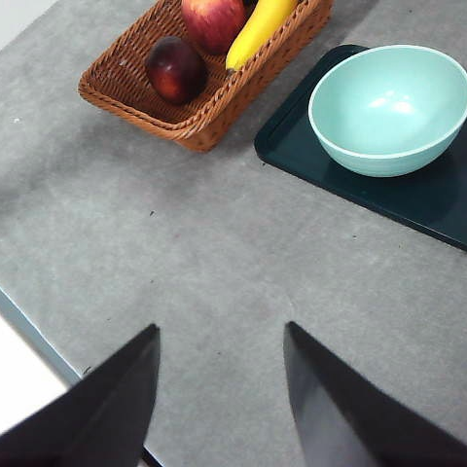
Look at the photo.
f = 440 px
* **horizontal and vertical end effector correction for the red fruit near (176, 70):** Left 45 mm, up 64 mm.
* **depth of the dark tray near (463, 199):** 342 mm.
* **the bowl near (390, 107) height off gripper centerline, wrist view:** Up 33 mm.
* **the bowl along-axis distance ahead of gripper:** 308 mm.
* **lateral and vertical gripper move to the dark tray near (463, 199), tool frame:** Right 189 mm, down 28 mm.
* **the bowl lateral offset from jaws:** Right 154 mm.
